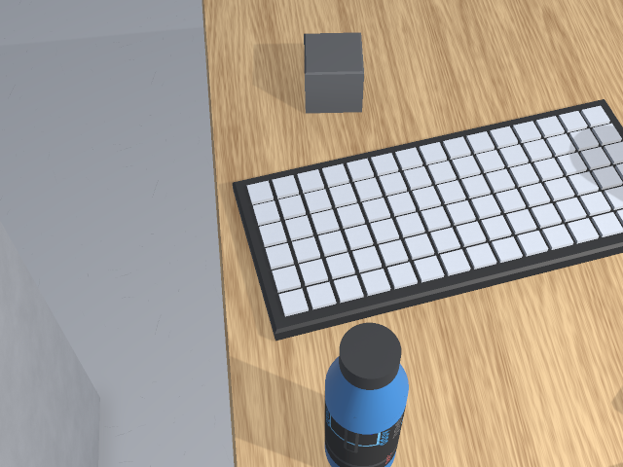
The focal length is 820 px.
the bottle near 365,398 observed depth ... 16.0in.
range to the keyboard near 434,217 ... 22.9in.
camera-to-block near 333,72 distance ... 24.6in.
